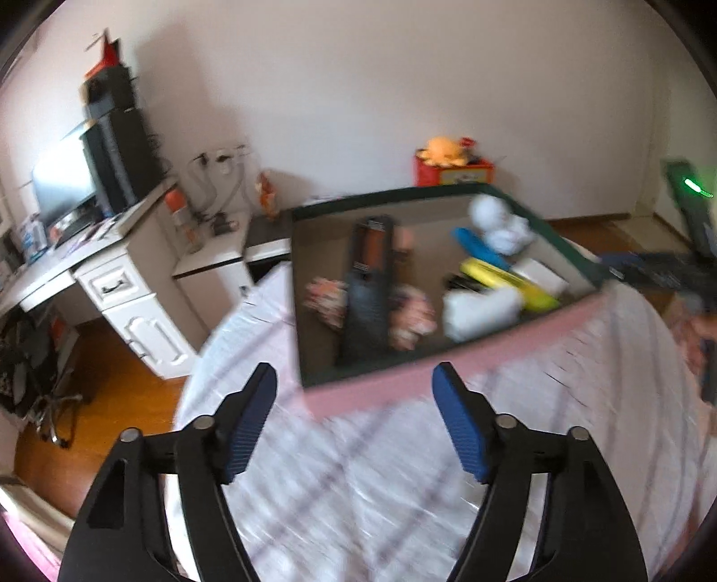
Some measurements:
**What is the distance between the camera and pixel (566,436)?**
Approximately 0.061 metres

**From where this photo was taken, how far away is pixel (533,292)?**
Approximately 0.207 metres

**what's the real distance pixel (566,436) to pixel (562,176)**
Approximately 2.073 metres

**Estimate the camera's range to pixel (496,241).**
Approximately 0.284 metres

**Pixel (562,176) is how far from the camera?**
Approximately 1.351 metres

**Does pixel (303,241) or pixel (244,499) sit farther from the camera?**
Pixel (303,241)

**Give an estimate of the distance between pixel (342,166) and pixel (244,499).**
Approximately 1.225 metres

